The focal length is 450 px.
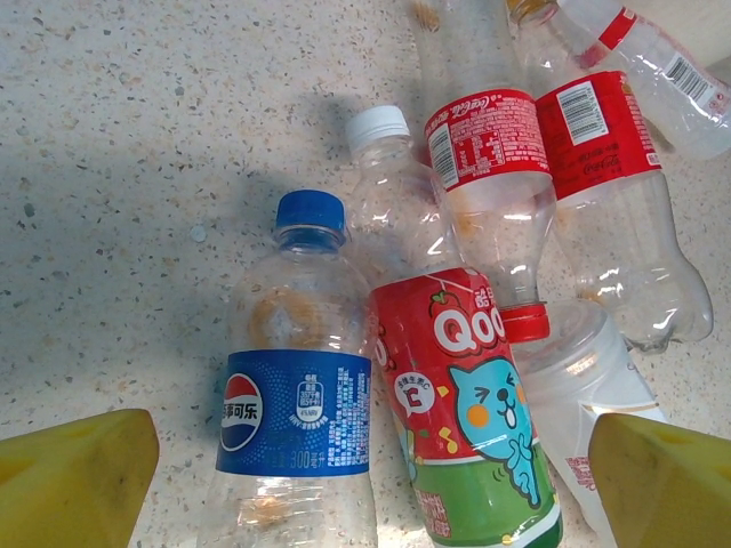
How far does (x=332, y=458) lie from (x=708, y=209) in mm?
450

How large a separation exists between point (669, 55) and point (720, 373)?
0.852 ft

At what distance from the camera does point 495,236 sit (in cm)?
22.8

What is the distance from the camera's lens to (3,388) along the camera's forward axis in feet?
0.52

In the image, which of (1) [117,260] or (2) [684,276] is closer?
(1) [117,260]

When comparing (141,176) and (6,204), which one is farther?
(141,176)

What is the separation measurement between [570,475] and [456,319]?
123 mm

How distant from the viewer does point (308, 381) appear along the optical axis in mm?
152

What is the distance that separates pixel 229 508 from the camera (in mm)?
142

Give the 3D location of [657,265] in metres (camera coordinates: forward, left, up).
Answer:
(0.262, -0.174, 0.005)

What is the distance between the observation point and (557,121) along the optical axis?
0.874 feet

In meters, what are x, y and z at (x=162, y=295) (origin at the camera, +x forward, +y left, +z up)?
(0.189, 0.087, -0.009)

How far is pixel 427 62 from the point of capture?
291mm

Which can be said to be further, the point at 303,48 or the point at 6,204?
the point at 303,48

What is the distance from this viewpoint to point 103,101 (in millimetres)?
195

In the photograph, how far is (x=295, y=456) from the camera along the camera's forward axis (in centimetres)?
14.3

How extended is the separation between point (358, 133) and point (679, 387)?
12.42 inches

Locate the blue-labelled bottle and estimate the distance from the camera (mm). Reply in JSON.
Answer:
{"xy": [299, 400], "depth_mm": 149}
